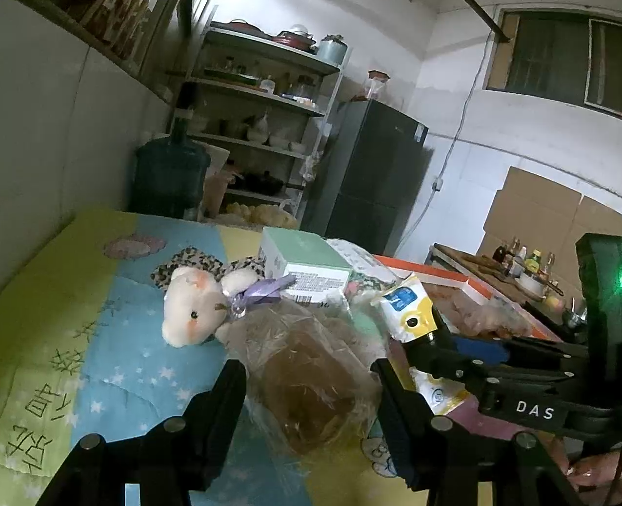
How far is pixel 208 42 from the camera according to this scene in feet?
5.538

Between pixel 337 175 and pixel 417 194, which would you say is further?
pixel 417 194

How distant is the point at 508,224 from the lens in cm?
156.5

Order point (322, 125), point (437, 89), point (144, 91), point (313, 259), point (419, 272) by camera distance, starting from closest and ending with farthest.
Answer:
1. point (313, 259)
2. point (419, 272)
3. point (144, 91)
4. point (322, 125)
5. point (437, 89)

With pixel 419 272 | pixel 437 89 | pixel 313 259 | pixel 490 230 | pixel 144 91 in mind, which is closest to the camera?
pixel 313 259

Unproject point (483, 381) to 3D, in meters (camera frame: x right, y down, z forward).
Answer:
(0.090, 0.064, 0.125)

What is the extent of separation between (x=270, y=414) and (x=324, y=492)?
73 mm

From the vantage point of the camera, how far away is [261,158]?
7.191 ft

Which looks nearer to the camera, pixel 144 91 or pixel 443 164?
pixel 144 91

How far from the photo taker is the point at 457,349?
195 mm

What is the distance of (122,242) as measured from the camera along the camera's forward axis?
0.324 meters

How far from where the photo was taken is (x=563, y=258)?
1207 millimetres

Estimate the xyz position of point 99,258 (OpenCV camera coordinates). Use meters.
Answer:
(-0.235, -0.001, 0.274)

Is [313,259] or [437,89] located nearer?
[313,259]

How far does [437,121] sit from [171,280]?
2592 mm

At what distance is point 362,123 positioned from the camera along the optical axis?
1.891m

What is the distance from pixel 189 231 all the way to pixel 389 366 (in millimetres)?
383

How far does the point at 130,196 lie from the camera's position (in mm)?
881

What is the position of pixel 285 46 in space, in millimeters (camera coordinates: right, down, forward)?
(-169, -1415, 1678)

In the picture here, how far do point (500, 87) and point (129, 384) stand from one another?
2.569m

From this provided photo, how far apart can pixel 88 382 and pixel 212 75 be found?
200.9 cm

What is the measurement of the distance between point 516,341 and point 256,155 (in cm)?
221.1

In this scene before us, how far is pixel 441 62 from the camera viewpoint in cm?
217.7
